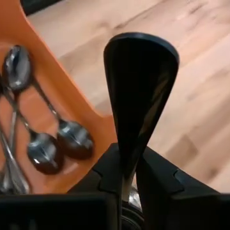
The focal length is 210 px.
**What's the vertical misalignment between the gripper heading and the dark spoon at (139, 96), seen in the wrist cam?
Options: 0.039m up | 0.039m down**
0.039m up

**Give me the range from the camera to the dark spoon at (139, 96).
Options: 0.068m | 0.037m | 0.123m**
0.068m

